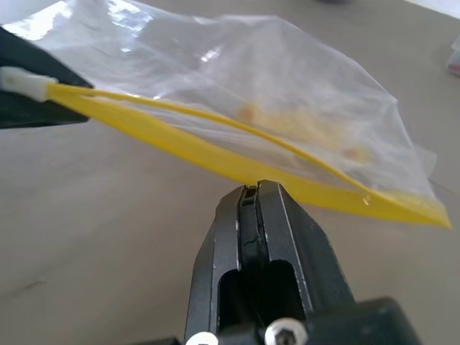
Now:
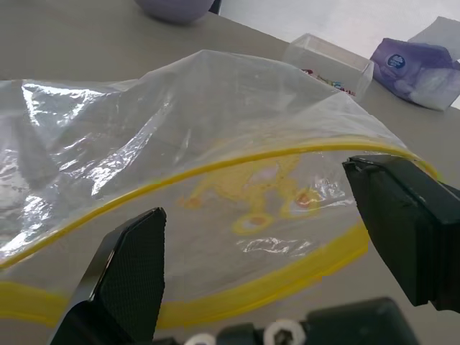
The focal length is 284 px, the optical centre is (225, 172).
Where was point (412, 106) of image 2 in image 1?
out of view
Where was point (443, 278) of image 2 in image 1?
on the gripper
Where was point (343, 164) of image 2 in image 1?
on the gripper
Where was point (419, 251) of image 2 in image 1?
on the gripper
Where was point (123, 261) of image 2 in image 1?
on the gripper
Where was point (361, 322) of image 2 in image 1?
on the gripper
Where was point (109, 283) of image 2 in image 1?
on the gripper
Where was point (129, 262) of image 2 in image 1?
on the gripper
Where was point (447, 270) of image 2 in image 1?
on the gripper
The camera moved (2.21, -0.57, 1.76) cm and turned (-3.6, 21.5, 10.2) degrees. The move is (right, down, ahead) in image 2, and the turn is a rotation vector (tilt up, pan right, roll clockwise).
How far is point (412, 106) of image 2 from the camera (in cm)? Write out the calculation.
Same point in image 1: out of view, so can't triangulate
Depth by eye ≈ 56.0 cm
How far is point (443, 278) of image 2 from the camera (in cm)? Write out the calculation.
Same point in image 1: it moves with the camera, so can't triangulate
Depth by eye ≈ 6.2 cm
